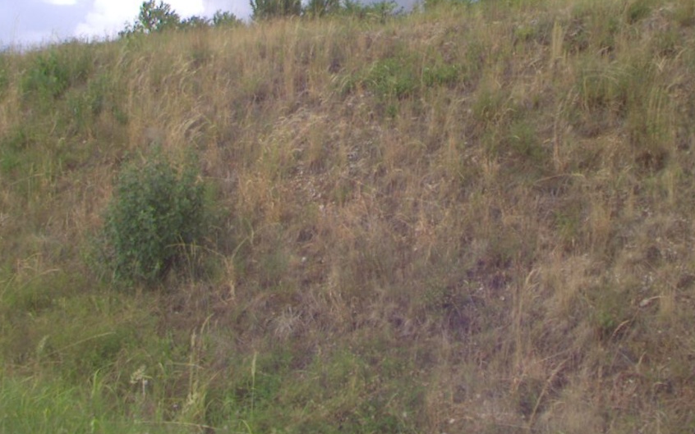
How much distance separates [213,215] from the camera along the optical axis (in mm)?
8090

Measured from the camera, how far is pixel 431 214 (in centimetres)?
703

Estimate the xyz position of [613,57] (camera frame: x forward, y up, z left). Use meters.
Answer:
(8.08, 1.55, -2.69)

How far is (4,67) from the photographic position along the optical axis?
13.9 m

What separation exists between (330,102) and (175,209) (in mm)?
2378

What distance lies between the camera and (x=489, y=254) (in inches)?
249

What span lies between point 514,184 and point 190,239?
3012 mm

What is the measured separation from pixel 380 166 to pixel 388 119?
86cm

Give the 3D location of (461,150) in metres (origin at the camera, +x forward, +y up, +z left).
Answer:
(7.70, 0.62, -1.09)

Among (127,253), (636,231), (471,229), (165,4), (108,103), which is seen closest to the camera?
(636,231)

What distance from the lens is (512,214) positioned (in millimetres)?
6655

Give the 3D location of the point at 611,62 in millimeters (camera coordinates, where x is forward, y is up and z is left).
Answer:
(7934, 1476, -2630)

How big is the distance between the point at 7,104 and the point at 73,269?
548 cm

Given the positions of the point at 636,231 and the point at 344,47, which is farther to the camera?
the point at 344,47

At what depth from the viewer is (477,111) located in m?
7.93

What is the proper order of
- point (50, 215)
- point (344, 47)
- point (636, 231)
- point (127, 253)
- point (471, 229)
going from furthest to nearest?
point (344, 47), point (50, 215), point (127, 253), point (471, 229), point (636, 231)

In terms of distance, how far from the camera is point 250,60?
1084cm

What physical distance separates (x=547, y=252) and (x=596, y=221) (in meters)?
0.44

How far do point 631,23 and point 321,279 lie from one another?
4329 mm

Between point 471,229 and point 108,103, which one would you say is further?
point 108,103

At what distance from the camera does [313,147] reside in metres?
8.45

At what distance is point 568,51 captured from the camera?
27.5ft

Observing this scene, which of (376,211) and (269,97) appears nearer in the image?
(376,211)
